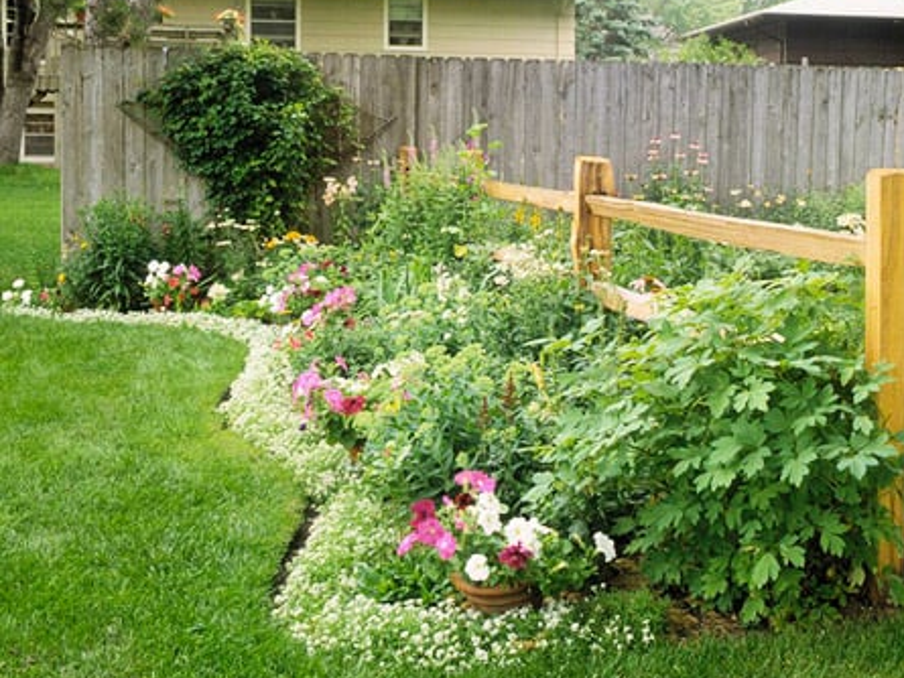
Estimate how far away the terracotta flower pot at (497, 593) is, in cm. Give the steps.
Endpoints: (454, 588), (533, 599)
True span ≈ 20.0 cm
Span in the image = sqrt((533 - 454)^2 + (599 - 588)^2) = 80 px
Focal length ≈ 1110 px
Depth = focal length * true span / span in the image = 1110 * 20.0 / 80 = 277.5 cm
